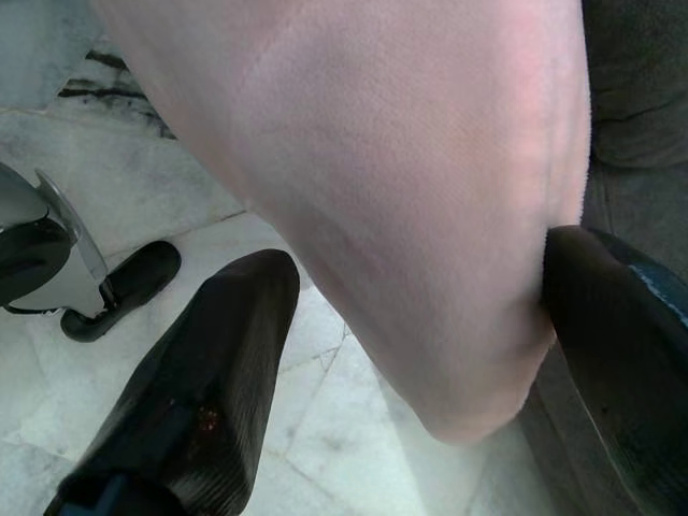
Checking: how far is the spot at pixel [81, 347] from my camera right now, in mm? 619mm.
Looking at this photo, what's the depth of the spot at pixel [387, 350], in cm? It's 10cm away.
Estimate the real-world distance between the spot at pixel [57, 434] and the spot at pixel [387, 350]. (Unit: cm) 69cm or so.
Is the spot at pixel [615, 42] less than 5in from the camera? no
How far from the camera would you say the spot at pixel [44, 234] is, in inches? 12in, roughly.
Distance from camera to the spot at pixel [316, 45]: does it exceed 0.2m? no
